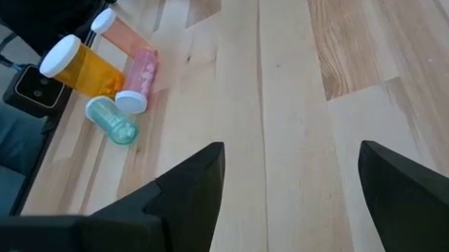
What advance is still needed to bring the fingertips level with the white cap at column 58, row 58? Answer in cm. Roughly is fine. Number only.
17
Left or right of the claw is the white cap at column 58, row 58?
left
